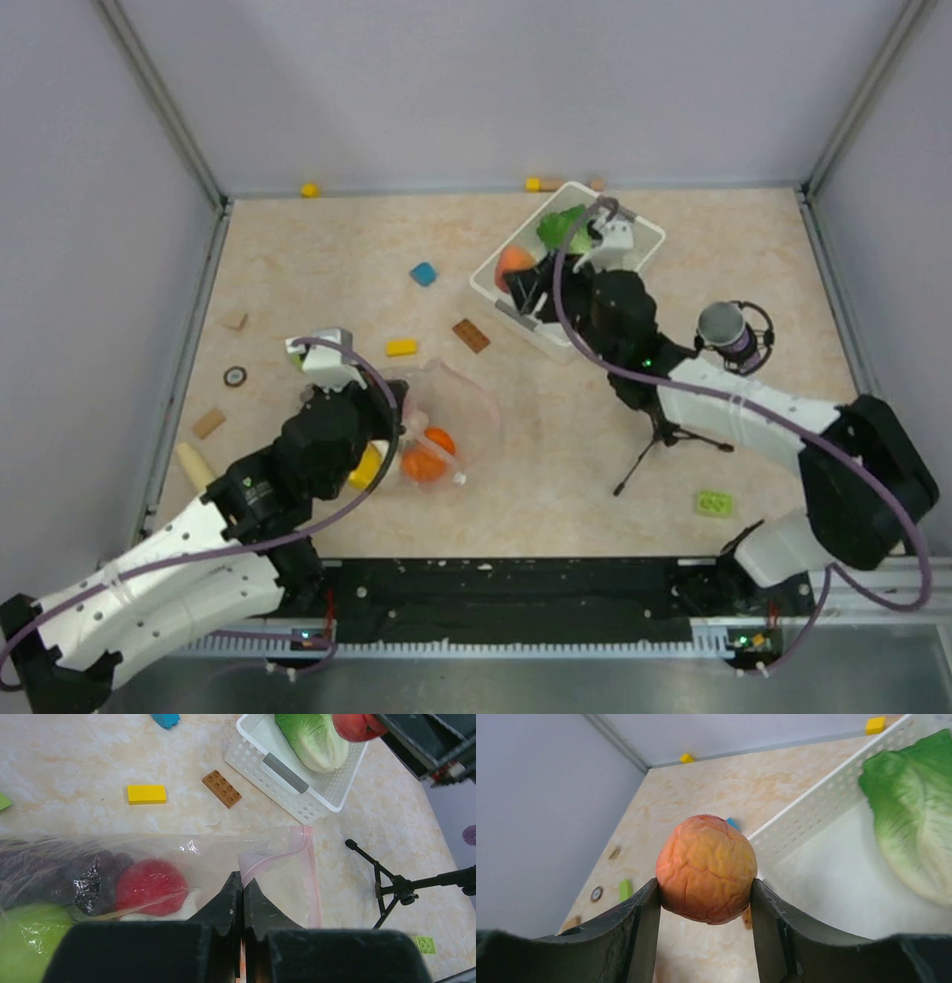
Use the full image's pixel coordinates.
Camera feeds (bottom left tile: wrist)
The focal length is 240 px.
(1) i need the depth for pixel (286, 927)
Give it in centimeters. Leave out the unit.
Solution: 7.5
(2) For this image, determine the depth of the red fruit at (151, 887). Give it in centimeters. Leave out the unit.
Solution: 27.6
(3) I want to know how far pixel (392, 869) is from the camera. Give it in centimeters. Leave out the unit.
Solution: 51.6
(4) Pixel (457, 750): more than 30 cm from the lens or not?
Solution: no
